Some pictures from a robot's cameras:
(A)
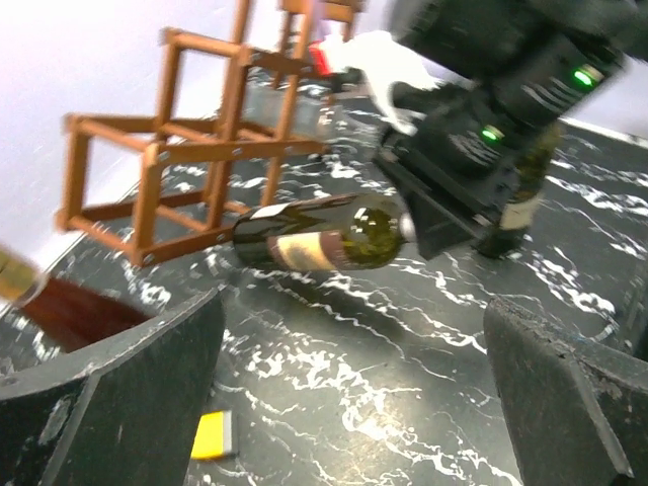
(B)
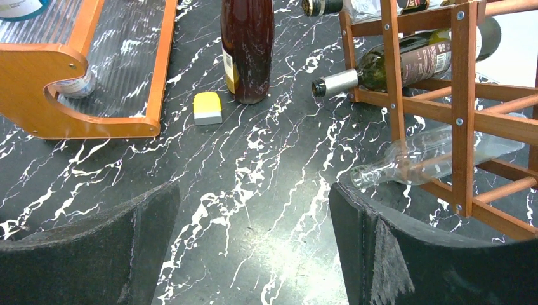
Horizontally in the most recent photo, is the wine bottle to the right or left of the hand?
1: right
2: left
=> 1
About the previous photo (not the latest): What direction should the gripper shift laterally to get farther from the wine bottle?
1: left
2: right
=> 1
